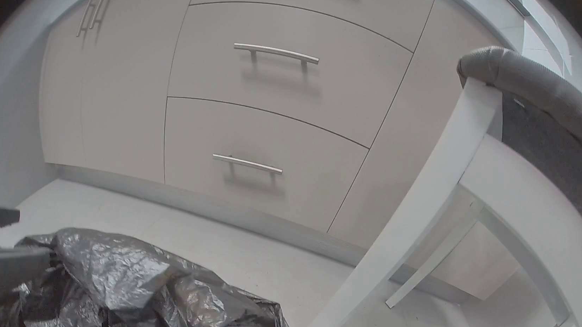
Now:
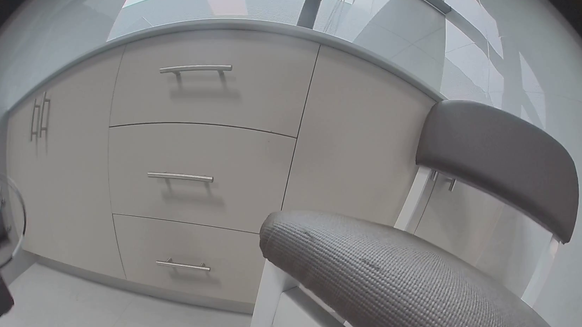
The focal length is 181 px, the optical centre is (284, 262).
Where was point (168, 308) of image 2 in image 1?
[209, 226]
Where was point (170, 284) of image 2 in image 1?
[221, 191]
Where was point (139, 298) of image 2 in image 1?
[174, 212]
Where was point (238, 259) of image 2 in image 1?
[318, 167]
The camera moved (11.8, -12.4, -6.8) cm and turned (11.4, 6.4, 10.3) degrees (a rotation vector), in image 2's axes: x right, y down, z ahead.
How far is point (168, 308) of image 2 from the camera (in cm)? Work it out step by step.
In image 1: (209, 226)
Lens distortion: too large to triangulate
Depth ≈ 56.4 cm
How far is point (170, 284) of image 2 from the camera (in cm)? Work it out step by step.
In image 1: (221, 191)
Lens distortion: too large to triangulate
Depth ≈ 48.8 cm
